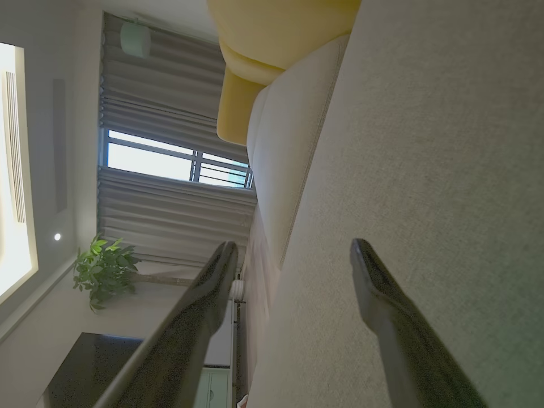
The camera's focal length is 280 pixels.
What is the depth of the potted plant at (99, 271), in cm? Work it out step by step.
Real size ≈ 70.5 cm
Edges: (74, 285), (132, 255)
Apparent size = sqrt((132 - 74)^2 + (285 - 255)^2) = 65 px
Distance from the camera = focal length * real size / apparent size = 280 * 70.5 / 65 = 303.7 cm
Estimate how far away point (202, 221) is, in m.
3.989
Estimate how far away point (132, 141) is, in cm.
358.9
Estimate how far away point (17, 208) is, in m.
2.668
